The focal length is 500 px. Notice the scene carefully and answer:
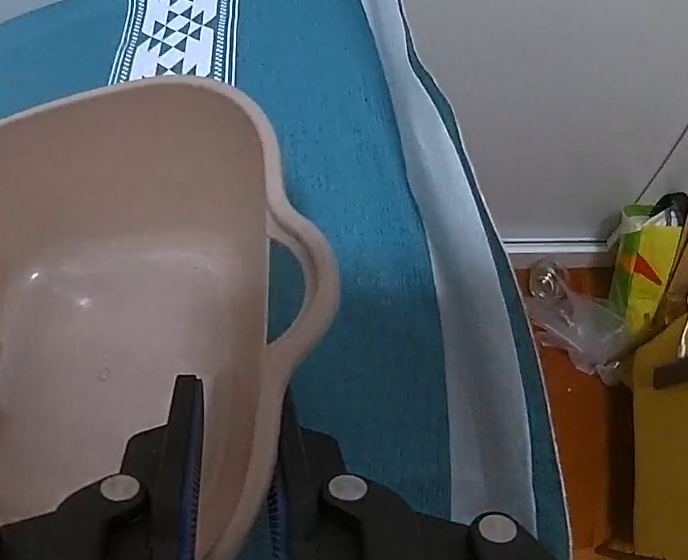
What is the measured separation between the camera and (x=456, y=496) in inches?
5.84

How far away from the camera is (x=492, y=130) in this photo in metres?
0.672

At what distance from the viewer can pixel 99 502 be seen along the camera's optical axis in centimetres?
6.6

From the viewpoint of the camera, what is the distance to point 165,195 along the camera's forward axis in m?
0.160

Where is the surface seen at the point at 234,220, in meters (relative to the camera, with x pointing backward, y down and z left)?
(-0.162, -0.020, 0.036)

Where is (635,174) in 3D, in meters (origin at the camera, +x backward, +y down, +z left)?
(-0.731, -0.168, -0.514)

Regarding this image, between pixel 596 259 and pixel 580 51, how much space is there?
0.531 meters

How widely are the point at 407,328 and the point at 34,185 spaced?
144 millimetres

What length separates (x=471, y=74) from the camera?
577mm

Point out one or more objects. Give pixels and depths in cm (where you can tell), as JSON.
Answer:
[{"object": "white triangle-pattern band", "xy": [178, 26]}, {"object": "large empty beige plastic basin", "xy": [98, 299], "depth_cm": 16.8}]

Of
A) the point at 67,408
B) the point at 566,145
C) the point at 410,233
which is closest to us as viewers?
the point at 67,408

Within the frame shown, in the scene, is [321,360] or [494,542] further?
[321,360]

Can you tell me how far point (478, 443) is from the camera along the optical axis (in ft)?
0.499

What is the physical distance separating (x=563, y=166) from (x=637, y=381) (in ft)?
1.237

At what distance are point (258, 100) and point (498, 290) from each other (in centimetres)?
14.4

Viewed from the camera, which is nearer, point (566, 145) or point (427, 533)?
point (427, 533)

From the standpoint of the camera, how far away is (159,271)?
0.562 ft

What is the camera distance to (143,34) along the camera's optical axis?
0.804 feet
